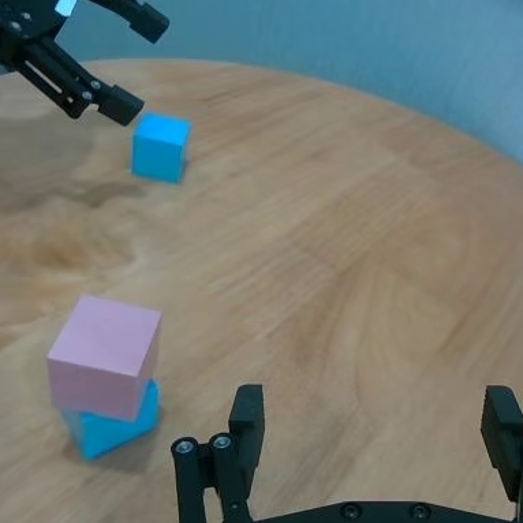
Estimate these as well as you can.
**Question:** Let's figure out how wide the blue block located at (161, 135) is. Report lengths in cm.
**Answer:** 3.2

